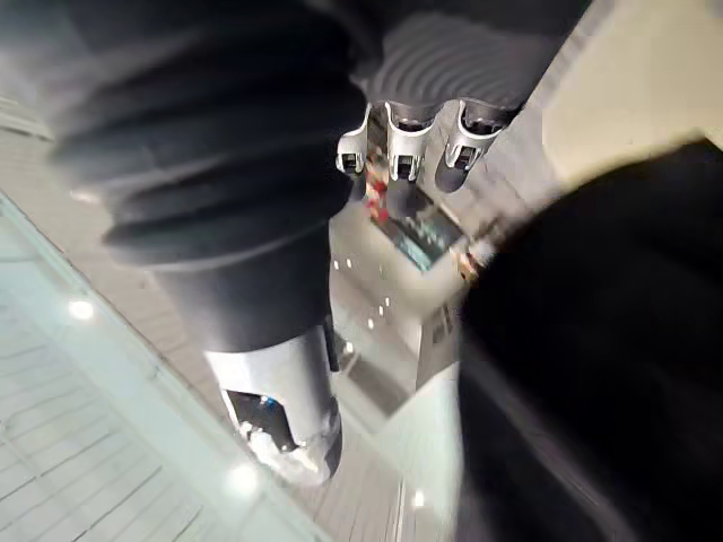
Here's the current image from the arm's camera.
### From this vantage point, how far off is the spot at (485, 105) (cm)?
About 10.3 centimetres.

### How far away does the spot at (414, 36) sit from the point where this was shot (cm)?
About 6.3 centimetres.

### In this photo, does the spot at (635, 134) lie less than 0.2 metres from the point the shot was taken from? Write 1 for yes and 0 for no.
0

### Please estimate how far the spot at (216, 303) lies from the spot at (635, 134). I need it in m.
About 0.486 metres.

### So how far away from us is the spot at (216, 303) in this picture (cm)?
About 7.2 centimetres.

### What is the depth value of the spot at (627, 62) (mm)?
About 354 millimetres.

